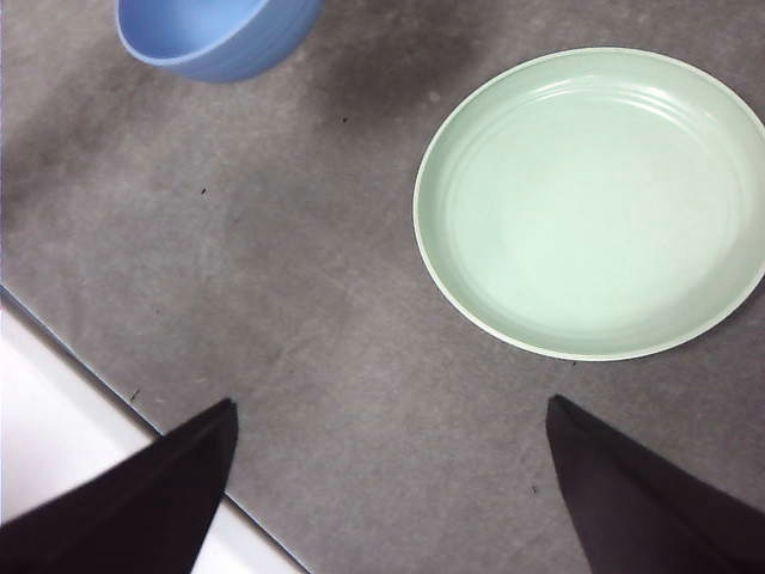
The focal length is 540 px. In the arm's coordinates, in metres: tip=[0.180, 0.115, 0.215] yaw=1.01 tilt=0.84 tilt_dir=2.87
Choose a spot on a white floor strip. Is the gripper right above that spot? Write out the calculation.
White floor strip: pixel (71, 419)
Spot straight below the gripper: (498, 483)
Offset right in the image ≈ -0.287 m
Offset up in the image ≈ 0.044 m
Image right, in the arm's axes = (cos(yaw), sin(yaw)) = (cos(1.01), sin(1.01)) = (0.532, 0.847)
Image up, in the arm's axes = (-sin(yaw), cos(yaw)) = (-0.847, 0.532)
Move = offset right × image right + offset up × image up = -0.287 × (0.532, 0.847) + 0.044 × (-0.847, 0.532) = (-0.190, -0.220) m
New position = tip + move = (0.180, 0.115) + (-0.190, -0.220) = (-0.010, -0.105) m
Distance to move = √((-0.190)² + (-0.220)²) = 0.291 m
Lined up (within 0.02 m)? 0.291 ≥ 0.02, so no
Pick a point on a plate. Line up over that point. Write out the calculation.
Plate: pixel (591, 197)
Spot straight below the gripper: (498, 483)
Offset right in the image ≈ 0.070 m
Offset up in the image ≈ 0.163 m
Image right, in the arm's axes = (cos(yaw), sin(yaw)) = (cos(1.01), sin(1.01)) = (0.532, 0.847)
Image up, in the arm's axes = (-sin(yaw), cos(yaw)) = (-0.847, 0.532)
Move = offset right × image right + offset up × image up = 0.070 × (0.532, 0.847) + 0.163 × (-0.847, 0.532) = (-0.101, 0.146) m
New position = tip + move = (0.180, 0.115) + (-0.101, 0.146) = (0.079, 0.261) m
Distance to move = √((-0.101)² + 0.146²) = 0.178 m
Lined up before moving (within 0.02 m)? 0.178 ≥ 0.02, so no
